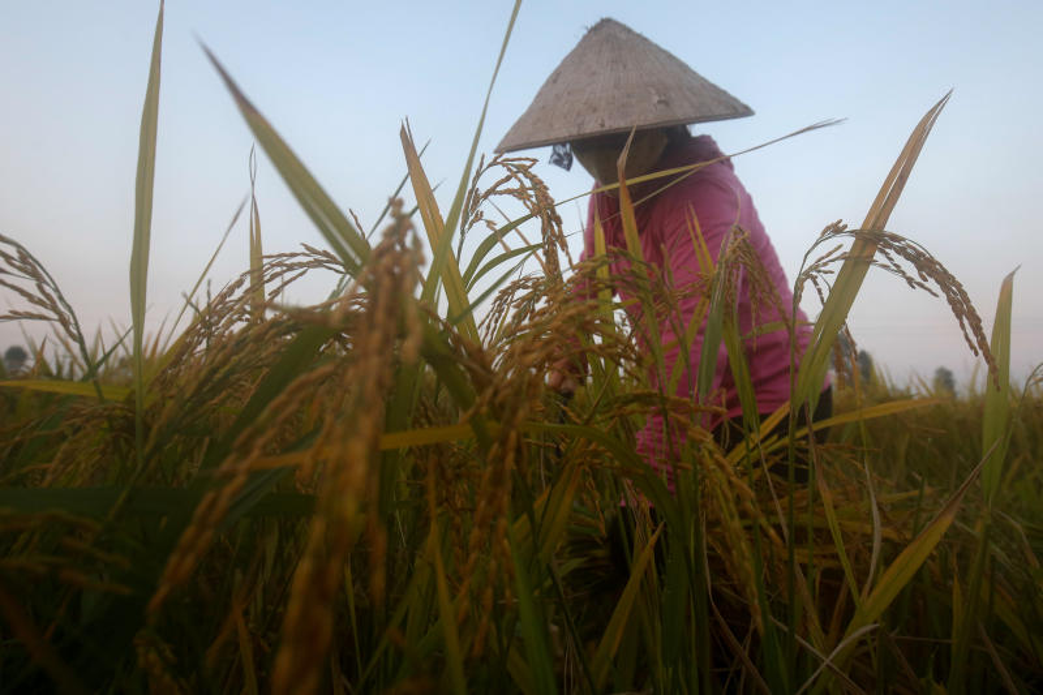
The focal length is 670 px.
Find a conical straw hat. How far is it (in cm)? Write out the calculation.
Position in the image: (617, 93)
Endpoints: (507, 132), (747, 106)
Apparent size = sqrt((747 - 507)^2 + (132 - 106)^2) = 241 px
Real size: about 39.6 cm
Distance from the camera = focal length * real size / apparent size = 670 * 39.6 / 241 = 110.1 cm
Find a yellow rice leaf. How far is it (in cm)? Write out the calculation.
Position in the image: (859, 261)
Endpoints: (797, 399), (951, 91)
Apparent size = sqrt((951 - 797)^2 + (399 - 91)^2) = 344 px
Real size: about 25.4 cm
Distance from the camera = focal length * real size / apparent size = 670 * 25.4 / 344 = 49.5 cm
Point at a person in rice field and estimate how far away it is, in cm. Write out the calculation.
Position in the image: (665, 219)
Endpoints: (591, 31), (798, 477)
Apparent size = sqrt((798 - 591)^2 + (477 - 31)^2) = 492 px
Real size: about 81.7 cm
Distance from the camera = focal length * real size / apparent size = 670 * 81.7 / 492 = 111.3 cm
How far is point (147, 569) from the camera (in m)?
0.364
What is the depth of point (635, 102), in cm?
105.8
